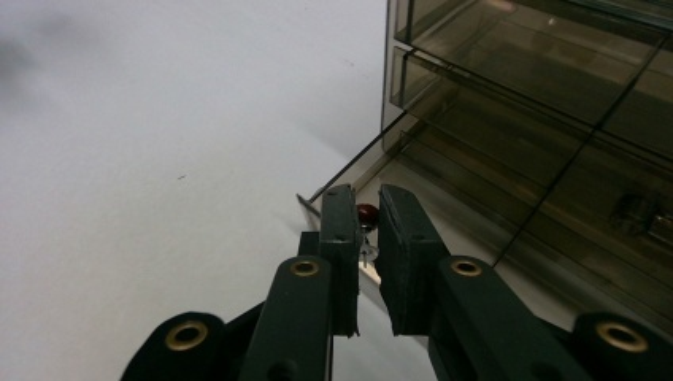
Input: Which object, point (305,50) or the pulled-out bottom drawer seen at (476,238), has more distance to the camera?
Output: Point (305,50)
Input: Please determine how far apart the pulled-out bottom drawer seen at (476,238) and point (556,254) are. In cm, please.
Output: 3.4 cm
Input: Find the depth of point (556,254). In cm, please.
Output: 15.4 cm
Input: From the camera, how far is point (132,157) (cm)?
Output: 21.4 cm
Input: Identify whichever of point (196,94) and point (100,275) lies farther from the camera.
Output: Point (196,94)
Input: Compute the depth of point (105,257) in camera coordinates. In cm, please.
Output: 17.5 cm
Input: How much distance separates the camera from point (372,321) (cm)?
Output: 14.7 cm
